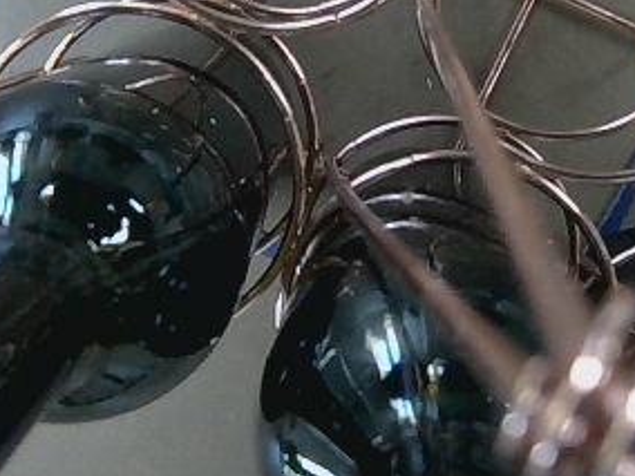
1. Camera distance of the spot at x=291, y=347?
About 19.5 centimetres.
2. If you measured from the camera, would the spot at x=618, y=410 or the spot at x=425, y=94 be closer?
The spot at x=618, y=410.
3. How far back from the lens is the spot at x=571, y=65?
About 35.2 centimetres.
4. The spot at x=470, y=30 vs the spot at x=70, y=144: how much deeper into the scene is the first?
About 14.3 centimetres.
5. Give me the range from the camera to the spot at x=218, y=461.
About 41.1 centimetres.
